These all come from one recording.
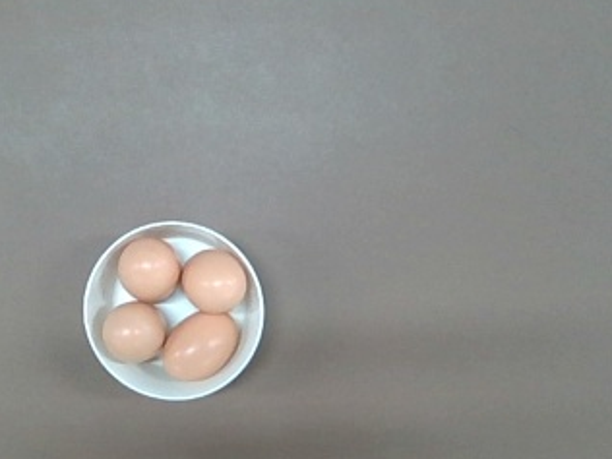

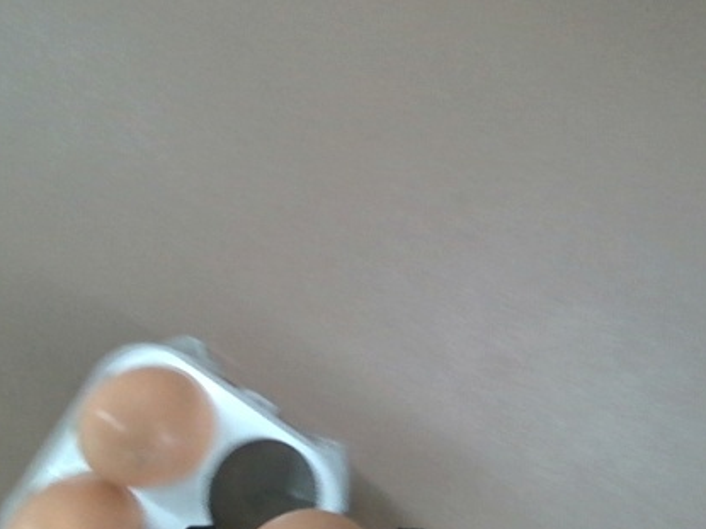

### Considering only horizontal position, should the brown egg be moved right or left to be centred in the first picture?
right

